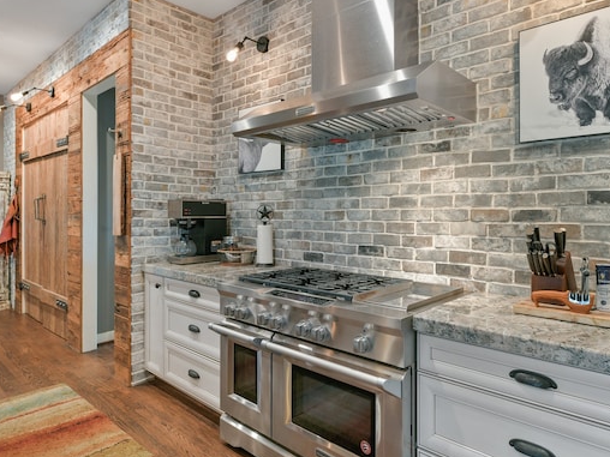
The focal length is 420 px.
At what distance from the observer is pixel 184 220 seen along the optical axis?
3333 millimetres

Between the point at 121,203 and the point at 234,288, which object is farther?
the point at 121,203

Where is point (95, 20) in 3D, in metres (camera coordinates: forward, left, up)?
(3.75, 1.83, 1.82)

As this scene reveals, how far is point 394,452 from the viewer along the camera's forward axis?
160 cm

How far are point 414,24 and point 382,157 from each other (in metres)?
0.74

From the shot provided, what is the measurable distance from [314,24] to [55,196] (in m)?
3.65

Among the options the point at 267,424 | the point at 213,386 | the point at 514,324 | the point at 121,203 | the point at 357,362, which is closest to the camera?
the point at 514,324

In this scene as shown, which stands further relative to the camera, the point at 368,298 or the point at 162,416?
the point at 162,416

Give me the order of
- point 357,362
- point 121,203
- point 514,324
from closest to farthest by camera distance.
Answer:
point 514,324
point 357,362
point 121,203

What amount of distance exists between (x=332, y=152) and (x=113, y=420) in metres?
2.20

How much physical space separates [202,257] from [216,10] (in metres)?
2.05

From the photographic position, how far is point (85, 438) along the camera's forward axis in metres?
2.54

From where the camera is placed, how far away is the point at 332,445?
1846 mm

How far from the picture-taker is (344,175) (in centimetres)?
265

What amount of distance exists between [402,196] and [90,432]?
232 centimetres

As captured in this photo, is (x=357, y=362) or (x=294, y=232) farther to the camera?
(x=294, y=232)

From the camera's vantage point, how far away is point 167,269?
2954mm

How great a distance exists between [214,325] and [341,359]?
925 millimetres

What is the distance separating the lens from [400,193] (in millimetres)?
2343

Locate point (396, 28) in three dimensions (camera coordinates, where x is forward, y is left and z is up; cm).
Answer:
(209, -47, 102)

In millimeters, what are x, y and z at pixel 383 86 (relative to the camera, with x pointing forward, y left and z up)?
(1712, -328, 589)

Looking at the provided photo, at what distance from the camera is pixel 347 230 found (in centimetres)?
263

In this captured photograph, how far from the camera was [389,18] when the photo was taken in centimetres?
208
